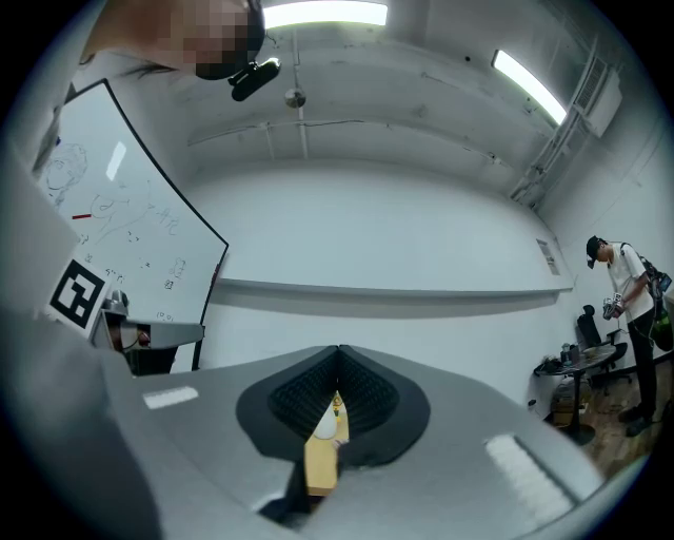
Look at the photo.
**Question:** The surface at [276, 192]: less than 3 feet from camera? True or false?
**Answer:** False

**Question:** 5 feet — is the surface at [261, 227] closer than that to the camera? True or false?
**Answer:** True

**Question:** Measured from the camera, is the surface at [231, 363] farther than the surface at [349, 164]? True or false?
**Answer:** False

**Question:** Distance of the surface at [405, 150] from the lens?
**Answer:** 5.0 feet

